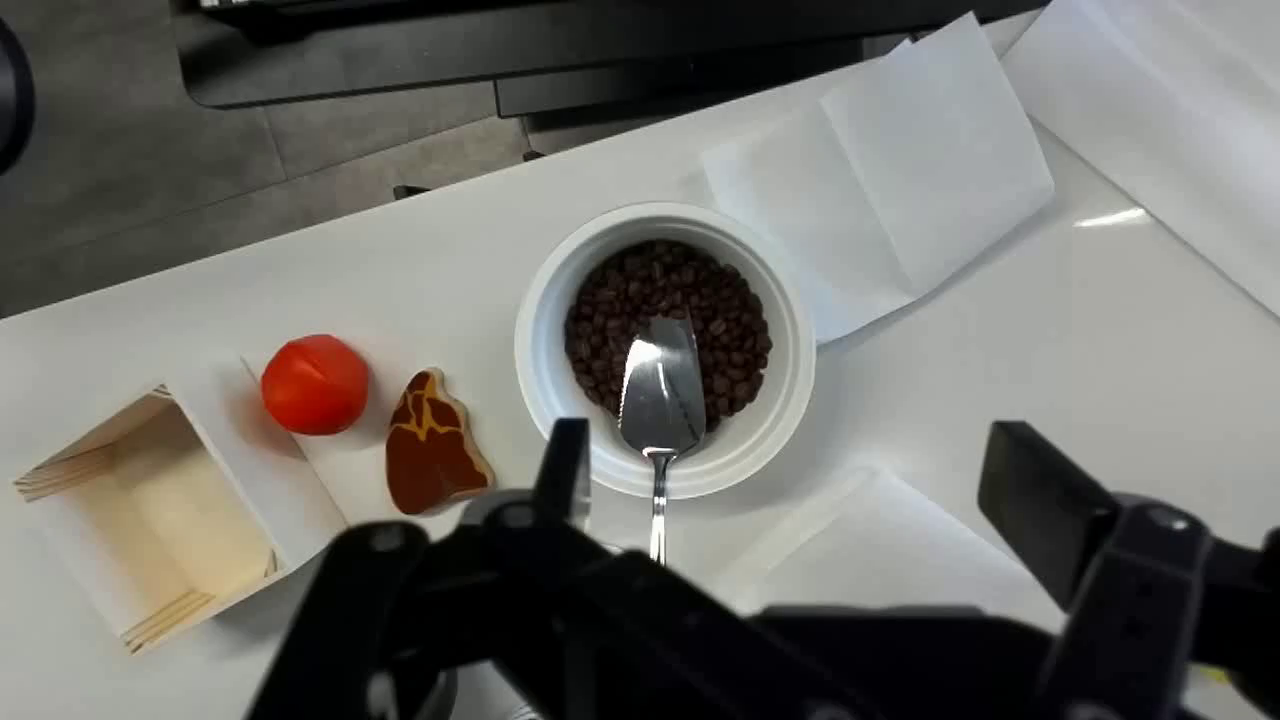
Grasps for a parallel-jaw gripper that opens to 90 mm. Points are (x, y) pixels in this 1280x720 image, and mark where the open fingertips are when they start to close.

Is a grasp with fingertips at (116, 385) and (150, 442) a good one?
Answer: Yes

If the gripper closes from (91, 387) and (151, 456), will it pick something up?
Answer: Yes

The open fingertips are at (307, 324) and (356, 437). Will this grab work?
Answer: Yes

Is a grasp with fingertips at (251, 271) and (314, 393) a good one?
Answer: No

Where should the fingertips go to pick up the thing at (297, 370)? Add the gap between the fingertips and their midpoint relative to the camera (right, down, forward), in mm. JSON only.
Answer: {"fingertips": [[295, 322], [353, 444]], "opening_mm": 80, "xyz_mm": [-192, 13, 440]}

